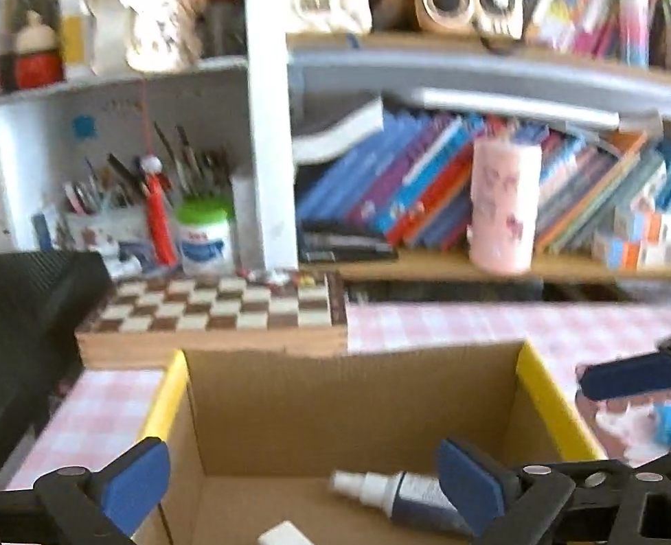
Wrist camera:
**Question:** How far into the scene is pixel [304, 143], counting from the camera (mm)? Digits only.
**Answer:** 600

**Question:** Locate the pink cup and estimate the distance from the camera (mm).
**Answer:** [507, 202], 592 mm

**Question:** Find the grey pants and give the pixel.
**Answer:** Not visible.

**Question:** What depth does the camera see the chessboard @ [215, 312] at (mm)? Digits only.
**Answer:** 518

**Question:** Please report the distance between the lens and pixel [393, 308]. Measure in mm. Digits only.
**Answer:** 618

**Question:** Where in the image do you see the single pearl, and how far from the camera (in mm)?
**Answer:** Can't see any single pearl.

